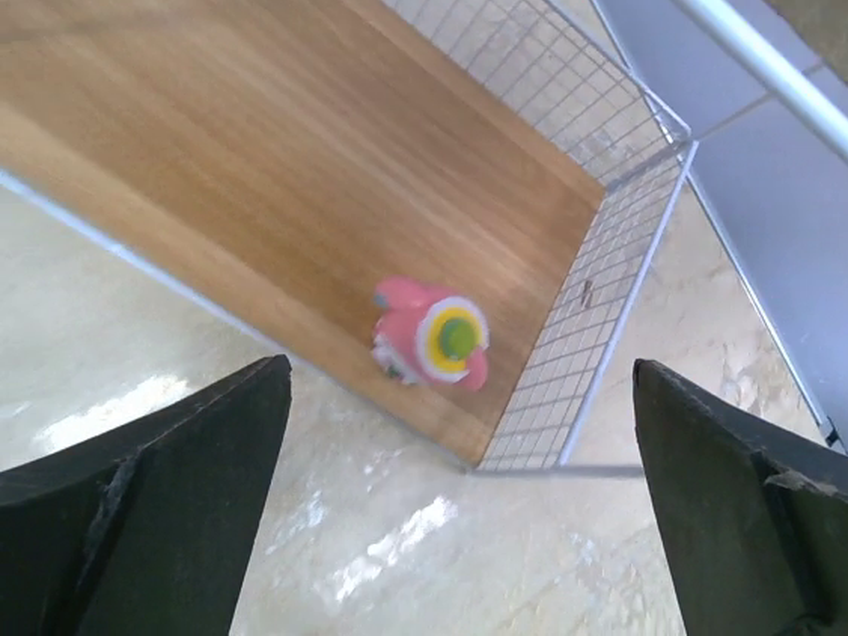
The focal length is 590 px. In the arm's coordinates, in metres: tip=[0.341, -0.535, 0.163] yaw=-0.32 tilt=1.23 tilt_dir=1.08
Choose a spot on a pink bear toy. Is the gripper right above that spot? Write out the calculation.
Pink bear toy: at (430, 330)
Where the gripper would land: (329, 427)
Gap right in the image ~ 0.019 m
Gap up in the image ~ 0.031 m
Image right, in the arm's axes = (cos(yaw), sin(yaw)) = (cos(-0.32), sin(-0.32)) = (0.949, -0.315)
Image up, in the arm's axes = (-sin(yaw), cos(yaw)) = (0.315, 0.949)
Move = gap right * image right + gap up * image up = 0.019 * (0.949, -0.315) + 0.031 * (0.315, 0.949) = (0.028, 0.023) m
Goal = tip + move = (0.341, -0.535) + (0.028, 0.023) = (0.369, -0.512) m
Distance to move = sqrt(0.028**2 + 0.023**2) = 0.036 m
Lined up (within 0.02 m)? 0.036 >= 0.02, so no
